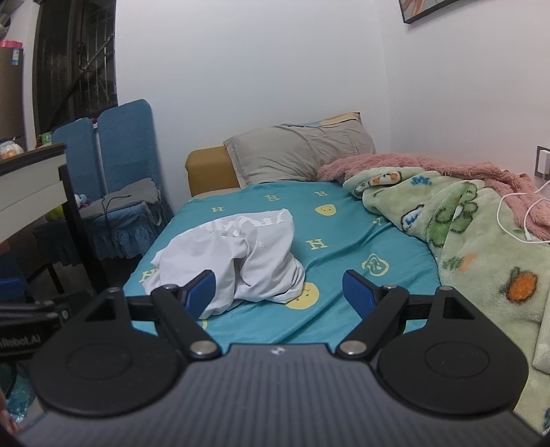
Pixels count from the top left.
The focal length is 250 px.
What depth would a depth sensor at the camera report for the surface at [71, 206]? Write numbers in words.
Answer: Six hundred fifty-three millimetres
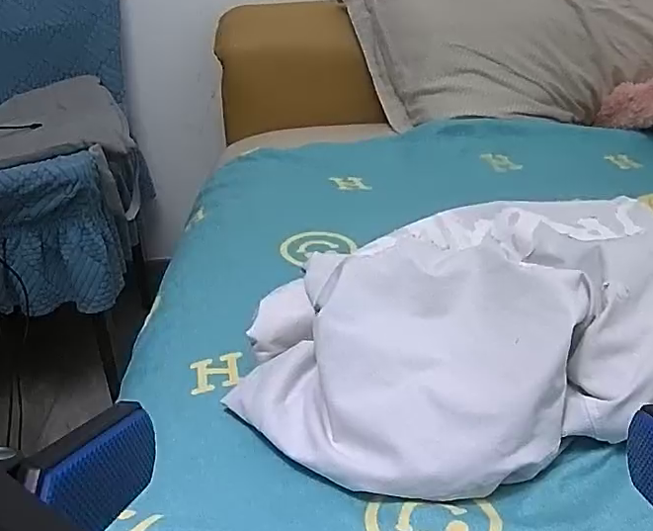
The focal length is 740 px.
What depth would a depth sensor at the camera report for the surface at [480, 40]? Write numbers in words.
Answer: One thousand seventy millimetres
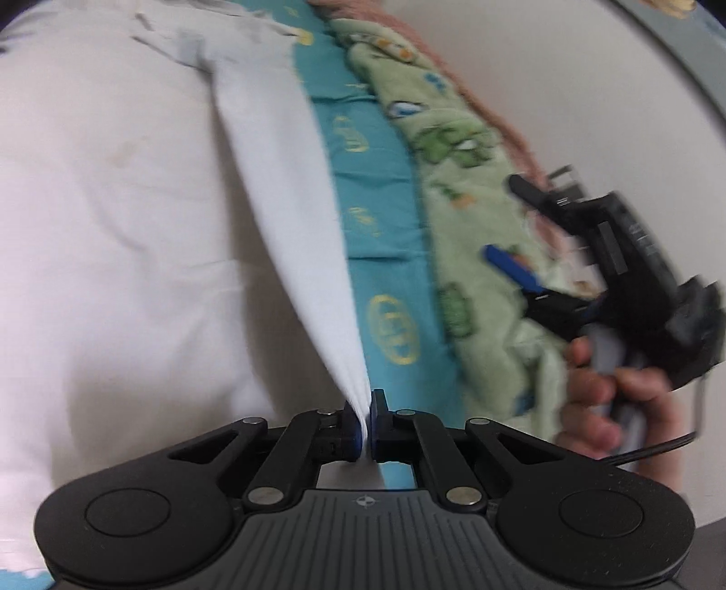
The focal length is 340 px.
What depth would a depth sensor at the camera report for the surface at [446, 470]? Write numbers in words.
Answer: Sixty-nine millimetres
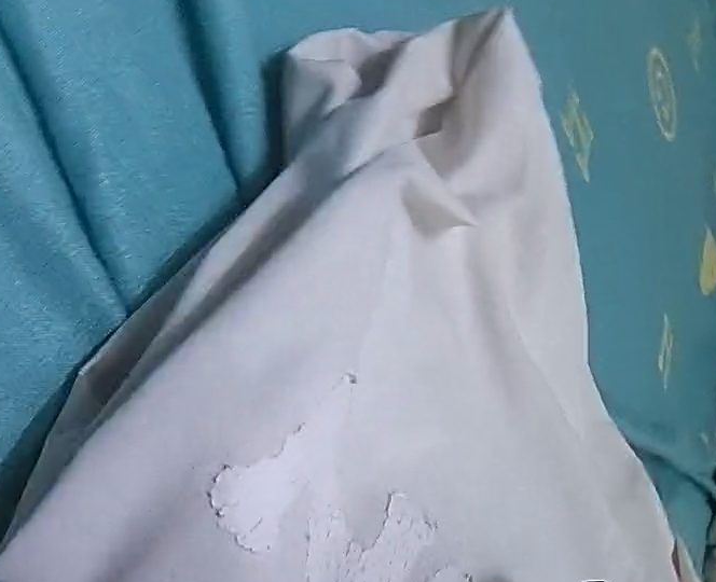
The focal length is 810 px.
What depth would a depth sensor at the camera report for the surface at [114, 531]? Write numbers in words.
Answer: One hundred eleven millimetres
